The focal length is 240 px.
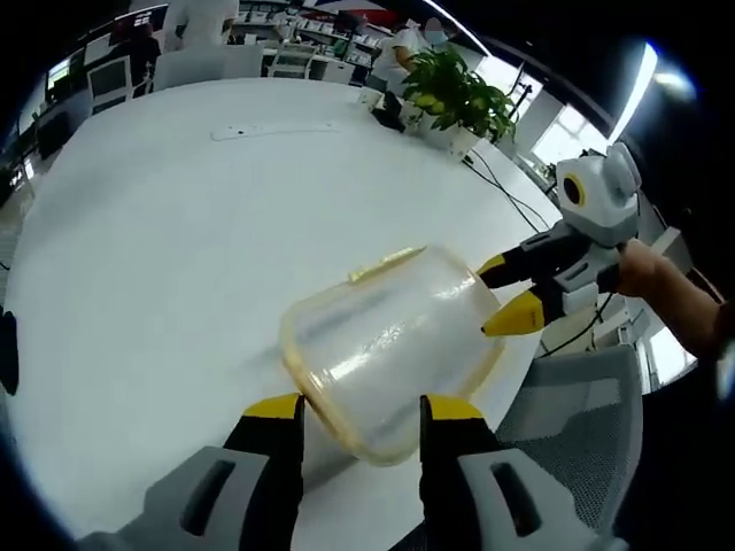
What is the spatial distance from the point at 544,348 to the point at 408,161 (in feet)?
7.363

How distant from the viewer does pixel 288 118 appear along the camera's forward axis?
0.430 m

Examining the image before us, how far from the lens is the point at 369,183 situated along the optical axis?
37.0cm

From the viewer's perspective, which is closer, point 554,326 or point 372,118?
point 372,118

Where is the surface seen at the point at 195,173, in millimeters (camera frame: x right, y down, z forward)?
(-230, -149, 249)

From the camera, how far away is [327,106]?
1.851 feet

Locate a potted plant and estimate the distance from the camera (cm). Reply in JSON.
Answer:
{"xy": [459, 98], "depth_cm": 48.9}

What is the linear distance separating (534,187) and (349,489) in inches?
68.07

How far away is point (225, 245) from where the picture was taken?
0.214 metres

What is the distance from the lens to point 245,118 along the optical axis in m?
0.377

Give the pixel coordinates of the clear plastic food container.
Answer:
[391,344]

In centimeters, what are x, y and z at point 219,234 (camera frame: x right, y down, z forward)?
(-15.0, -5.0, 21.8)

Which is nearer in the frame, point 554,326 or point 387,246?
point 387,246

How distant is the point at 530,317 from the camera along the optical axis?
0.469 ft

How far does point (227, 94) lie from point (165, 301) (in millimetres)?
648

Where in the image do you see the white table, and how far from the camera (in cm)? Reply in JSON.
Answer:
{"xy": [172, 230], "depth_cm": 19.7}

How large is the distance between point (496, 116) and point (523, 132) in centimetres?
494.7

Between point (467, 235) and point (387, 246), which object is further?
point (467, 235)

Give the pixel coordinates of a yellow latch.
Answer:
(385, 264)

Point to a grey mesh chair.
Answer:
[574,402]

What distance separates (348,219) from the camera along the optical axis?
0.982 feet

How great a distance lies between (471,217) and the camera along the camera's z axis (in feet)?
1.474
